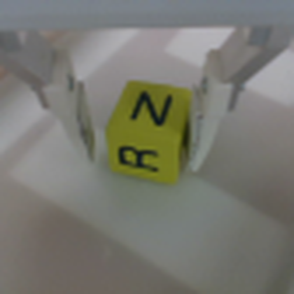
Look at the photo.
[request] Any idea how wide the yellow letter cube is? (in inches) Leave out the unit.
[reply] 1.3
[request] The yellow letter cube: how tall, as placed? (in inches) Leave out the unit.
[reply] 1.4
